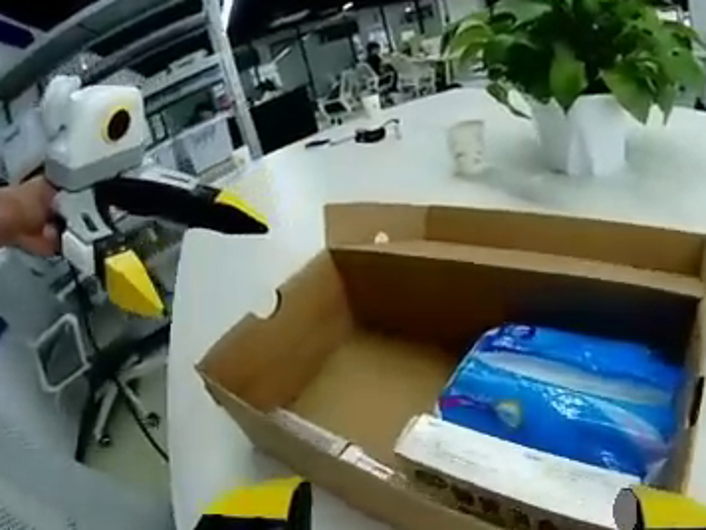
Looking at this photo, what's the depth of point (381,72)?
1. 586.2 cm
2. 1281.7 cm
1
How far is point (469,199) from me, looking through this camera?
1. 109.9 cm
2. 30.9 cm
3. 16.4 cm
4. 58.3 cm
4
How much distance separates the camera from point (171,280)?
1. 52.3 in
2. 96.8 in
2
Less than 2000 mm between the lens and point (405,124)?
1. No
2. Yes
2
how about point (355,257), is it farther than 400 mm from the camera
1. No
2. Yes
1
